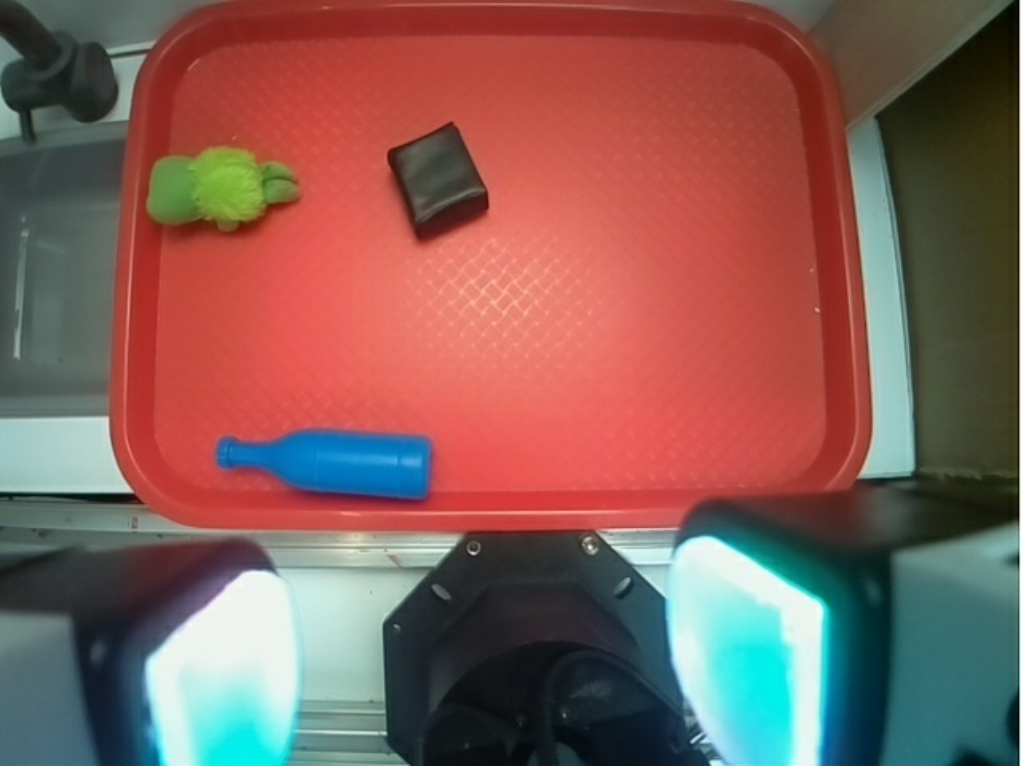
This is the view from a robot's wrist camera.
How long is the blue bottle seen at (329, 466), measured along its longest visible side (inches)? approximately 4.3 in
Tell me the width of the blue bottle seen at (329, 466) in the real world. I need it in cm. approximately 3.1 cm
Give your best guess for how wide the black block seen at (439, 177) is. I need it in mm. approximately 40 mm
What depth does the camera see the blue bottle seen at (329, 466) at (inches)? approximately 10.1 in
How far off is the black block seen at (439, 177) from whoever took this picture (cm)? approximately 26.4 cm
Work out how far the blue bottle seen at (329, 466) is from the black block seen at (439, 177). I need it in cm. approximately 15.4 cm
